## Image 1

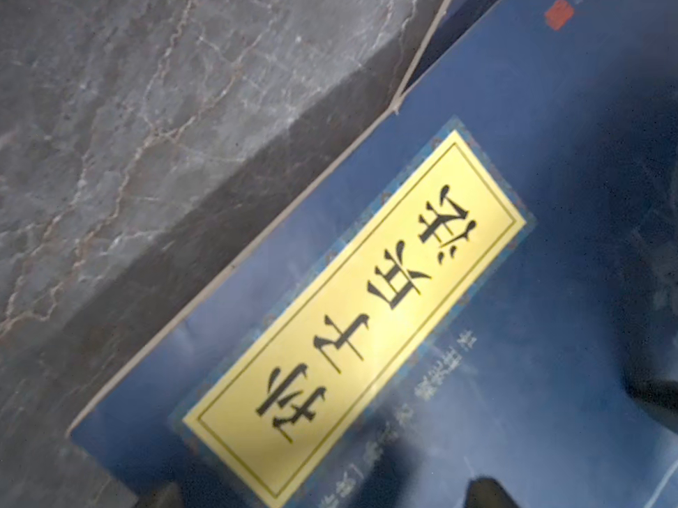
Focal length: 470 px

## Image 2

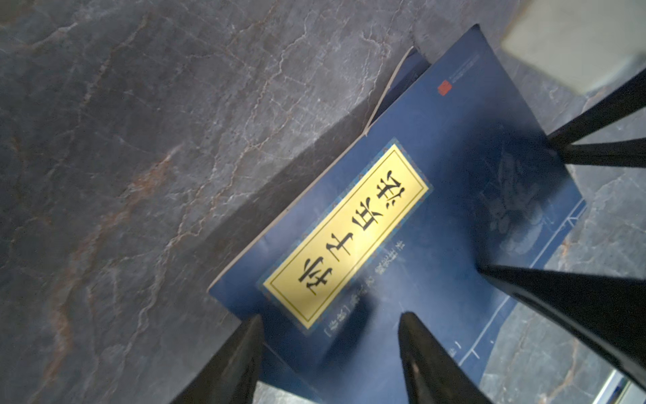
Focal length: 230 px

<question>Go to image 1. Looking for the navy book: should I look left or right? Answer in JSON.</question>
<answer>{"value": "right"}</answer>
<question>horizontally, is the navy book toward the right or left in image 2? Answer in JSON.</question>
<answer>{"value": "right"}</answer>
